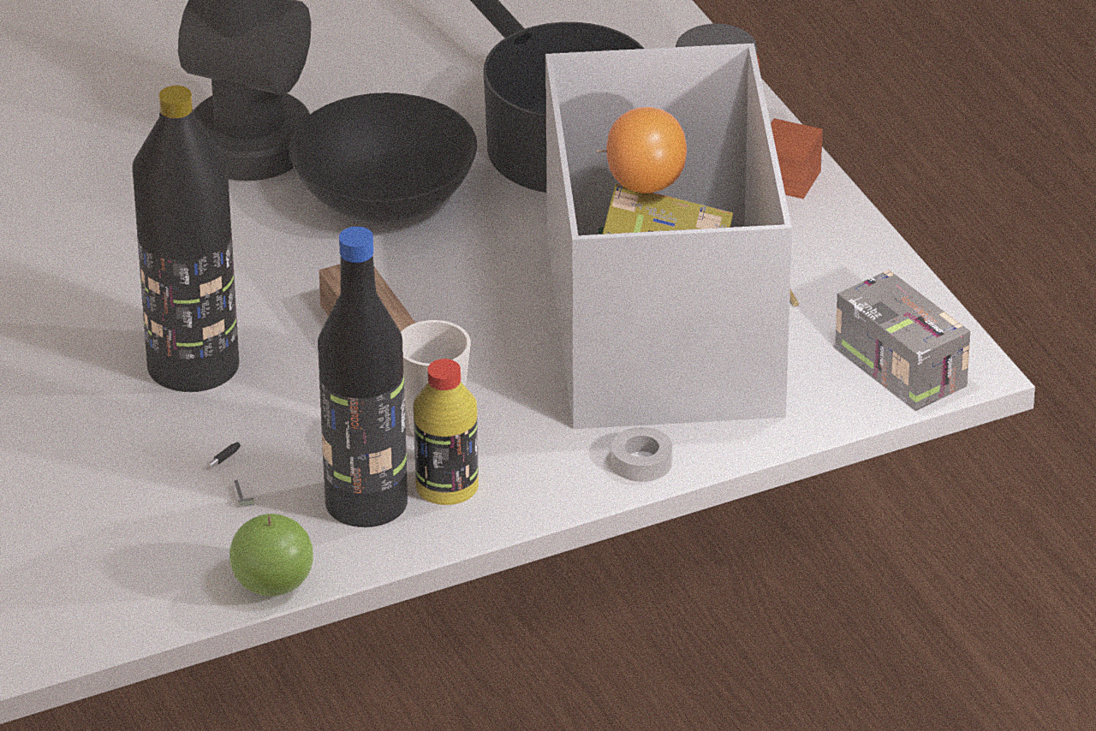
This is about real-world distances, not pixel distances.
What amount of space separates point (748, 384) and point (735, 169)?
0.297 m

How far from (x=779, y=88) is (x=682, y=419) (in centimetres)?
174.7

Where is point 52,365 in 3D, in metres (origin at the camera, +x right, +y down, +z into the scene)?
(-0.471, 0.000, 4.481)

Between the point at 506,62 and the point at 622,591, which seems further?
the point at 622,591

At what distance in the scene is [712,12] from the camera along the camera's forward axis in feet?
20.448

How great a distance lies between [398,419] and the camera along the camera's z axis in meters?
4.235

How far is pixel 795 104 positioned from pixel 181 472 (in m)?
1.884

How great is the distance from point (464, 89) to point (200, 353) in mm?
555

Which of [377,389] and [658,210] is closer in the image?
[377,389]

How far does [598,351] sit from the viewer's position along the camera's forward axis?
171.05 inches

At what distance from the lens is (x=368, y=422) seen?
421.3cm

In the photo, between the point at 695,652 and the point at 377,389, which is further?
the point at 695,652

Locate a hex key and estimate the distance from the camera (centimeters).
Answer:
(241, 496), 431.5 centimeters

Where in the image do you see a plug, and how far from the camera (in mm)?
(224,454), 4361 mm

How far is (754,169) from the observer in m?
4.513

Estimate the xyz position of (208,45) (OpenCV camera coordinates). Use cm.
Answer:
(-33.5, -31.5, 464.4)

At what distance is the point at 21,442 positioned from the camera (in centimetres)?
438.8

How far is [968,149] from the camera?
19.627 ft

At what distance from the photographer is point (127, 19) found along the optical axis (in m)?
4.946
